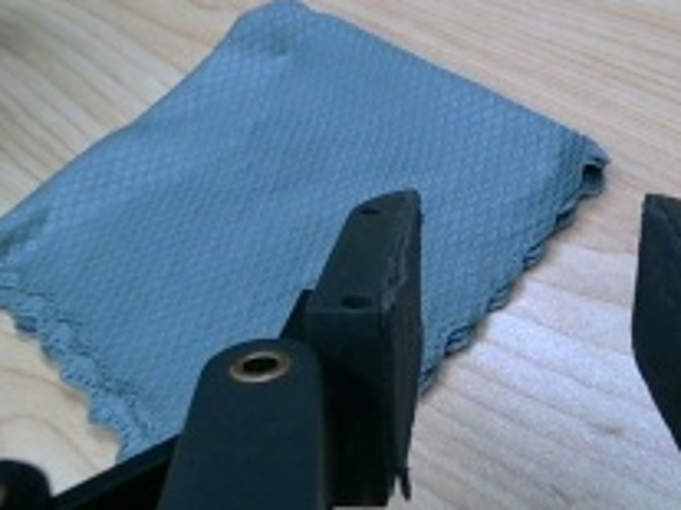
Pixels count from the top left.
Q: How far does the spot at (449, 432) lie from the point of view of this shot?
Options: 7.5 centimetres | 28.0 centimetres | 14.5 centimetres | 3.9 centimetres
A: 14.5 centimetres
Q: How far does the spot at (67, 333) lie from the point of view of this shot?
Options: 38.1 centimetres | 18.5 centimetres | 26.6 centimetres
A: 18.5 centimetres
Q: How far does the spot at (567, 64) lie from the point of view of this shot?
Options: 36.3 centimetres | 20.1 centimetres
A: 20.1 centimetres
